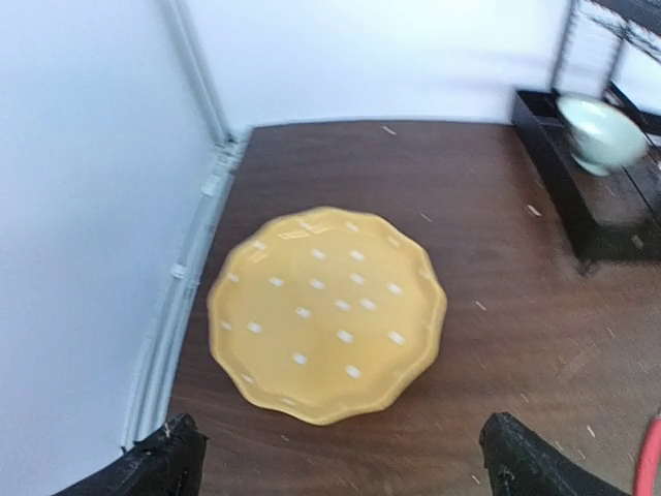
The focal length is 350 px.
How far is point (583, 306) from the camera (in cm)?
27.5
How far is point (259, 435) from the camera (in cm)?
24.6
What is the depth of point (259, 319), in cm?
29.3
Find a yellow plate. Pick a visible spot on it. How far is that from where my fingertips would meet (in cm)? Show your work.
Where the fingertips would meet: pixel (343, 435), depth ~ 9.3 cm
Yellow plate: pixel (328, 304), depth ~ 29.6 cm
Forward = object depth - fingertip depth = 29.6 - 9.3 = 20.3 cm
Right of the fingertips ~ -1.1 cm
Down from the fingertips ~ -1.3 cm
Total distance = sqrt(forward**2 + right**2 + down**2) = sqrt(20.3**2 + (-1.1)**2 + (-1.3)**2) = 20.4 cm
